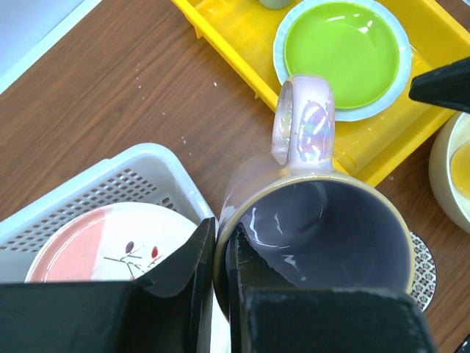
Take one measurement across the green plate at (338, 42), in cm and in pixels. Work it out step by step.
Actual span ≈ 15.0 cm
Edges: (297, 19), (391, 85)
Apparent span = √((391 − 297)² + (85 − 19)²) = 115 px
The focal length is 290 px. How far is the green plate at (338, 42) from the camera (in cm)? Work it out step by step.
Depth = focal length × actual span ÷ apparent span = 290 × 15.0 ÷ 115 = 37.8 cm
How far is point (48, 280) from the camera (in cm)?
28.3
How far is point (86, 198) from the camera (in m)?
0.31
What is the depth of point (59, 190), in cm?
29.3
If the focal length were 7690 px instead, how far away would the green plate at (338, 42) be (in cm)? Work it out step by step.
Depth = focal length × actual span ÷ apparent span = 7690 × 15.0 ÷ 115 = 1003.0 cm
